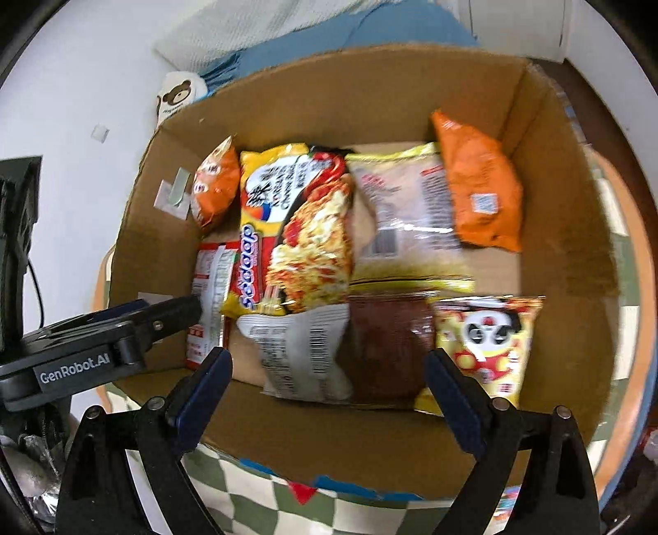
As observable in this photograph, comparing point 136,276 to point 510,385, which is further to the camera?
point 136,276

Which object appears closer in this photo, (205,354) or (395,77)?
(395,77)

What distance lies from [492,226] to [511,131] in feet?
0.32

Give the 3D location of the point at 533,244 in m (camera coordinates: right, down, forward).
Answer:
(0.155, -0.025, 0.144)

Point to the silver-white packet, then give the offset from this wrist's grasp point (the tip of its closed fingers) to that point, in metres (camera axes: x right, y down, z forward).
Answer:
(304, 353), offset (-0.016, 0.015, 0.039)

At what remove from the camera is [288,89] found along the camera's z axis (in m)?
0.15

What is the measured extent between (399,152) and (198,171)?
0.563 feet

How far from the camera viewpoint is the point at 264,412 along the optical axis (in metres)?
0.16

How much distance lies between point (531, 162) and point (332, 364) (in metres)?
0.21

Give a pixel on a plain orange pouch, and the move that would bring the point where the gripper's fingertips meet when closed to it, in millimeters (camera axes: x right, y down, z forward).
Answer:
(481, 193), offset (99, -91, 8)

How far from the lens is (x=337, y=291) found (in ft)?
0.57

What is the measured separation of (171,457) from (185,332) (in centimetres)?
21.0

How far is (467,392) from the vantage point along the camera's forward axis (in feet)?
0.24

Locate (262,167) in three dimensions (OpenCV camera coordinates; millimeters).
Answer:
(-57, -98, 207)

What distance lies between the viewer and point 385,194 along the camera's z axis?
16.1 centimetres

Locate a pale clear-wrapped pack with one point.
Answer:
(406, 210)

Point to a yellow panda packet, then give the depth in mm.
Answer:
[487,341], 130 mm

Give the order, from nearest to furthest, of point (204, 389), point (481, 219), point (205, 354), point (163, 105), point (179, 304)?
point (204, 389) < point (179, 304) < point (481, 219) < point (205, 354) < point (163, 105)

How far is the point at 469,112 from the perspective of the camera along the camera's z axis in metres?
0.14

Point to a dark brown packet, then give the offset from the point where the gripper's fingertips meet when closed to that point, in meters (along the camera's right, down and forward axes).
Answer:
(391, 341), offset (0.041, 0.005, 0.030)

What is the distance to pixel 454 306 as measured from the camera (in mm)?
146

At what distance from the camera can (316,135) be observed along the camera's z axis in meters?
0.20
